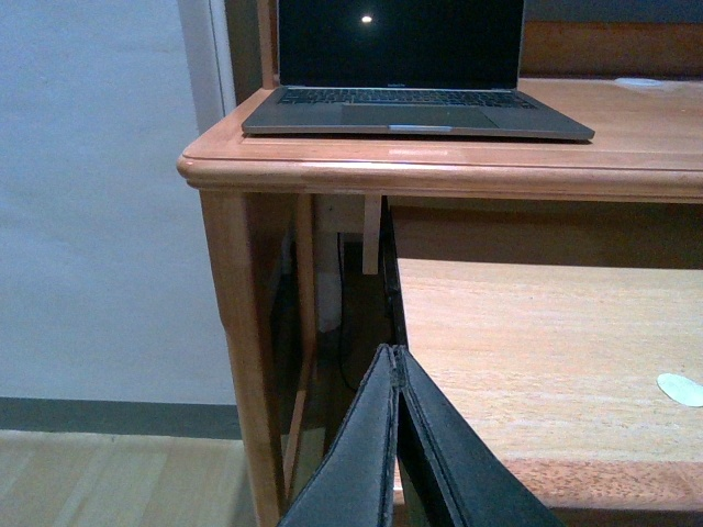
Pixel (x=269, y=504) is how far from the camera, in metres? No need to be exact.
Looks like 0.59 metres.
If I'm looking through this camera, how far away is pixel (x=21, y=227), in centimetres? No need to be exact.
68 centimetres or so.
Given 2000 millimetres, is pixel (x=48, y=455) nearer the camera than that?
Yes
